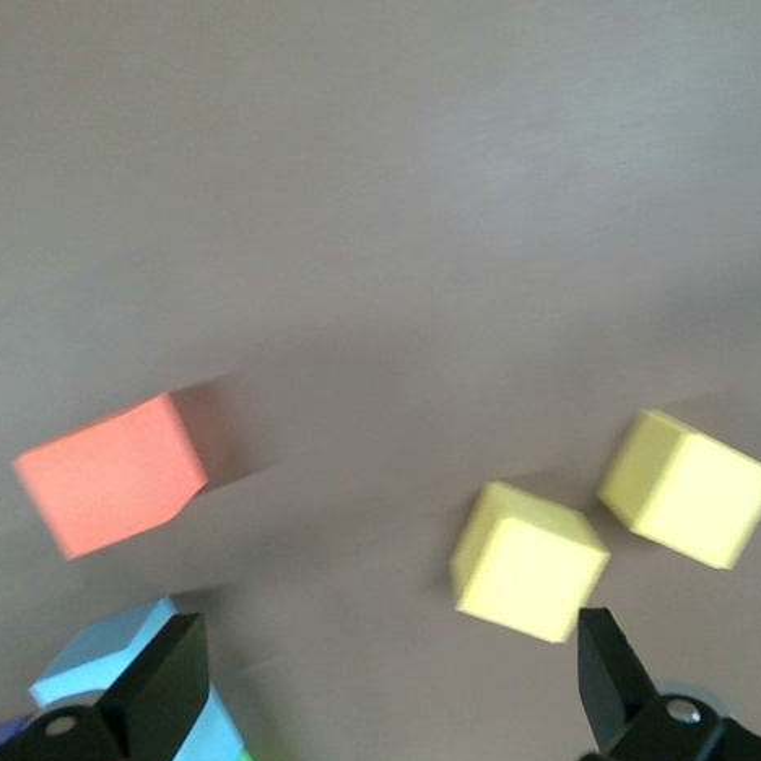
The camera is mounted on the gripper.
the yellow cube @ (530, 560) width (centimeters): 8.1
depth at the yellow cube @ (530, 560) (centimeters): 34.8
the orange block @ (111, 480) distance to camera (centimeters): 33.1
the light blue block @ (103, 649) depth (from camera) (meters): 0.364
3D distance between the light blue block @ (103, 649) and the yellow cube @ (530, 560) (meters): 0.254
